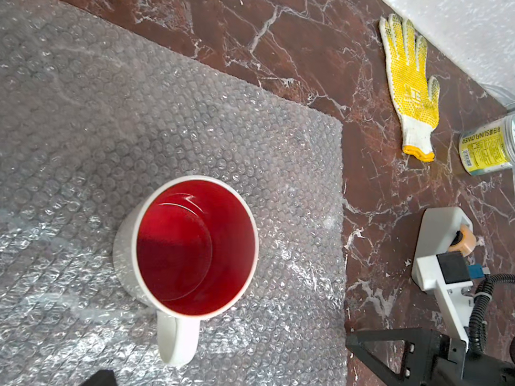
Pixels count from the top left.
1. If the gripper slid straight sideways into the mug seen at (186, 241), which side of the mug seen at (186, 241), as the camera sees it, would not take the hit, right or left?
left
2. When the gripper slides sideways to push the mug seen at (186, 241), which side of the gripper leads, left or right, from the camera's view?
left
